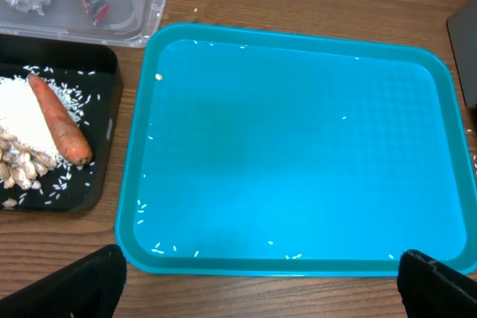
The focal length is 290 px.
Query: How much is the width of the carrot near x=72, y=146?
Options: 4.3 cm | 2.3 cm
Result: 2.3 cm
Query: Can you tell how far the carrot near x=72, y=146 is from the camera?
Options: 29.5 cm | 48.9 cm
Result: 29.5 cm
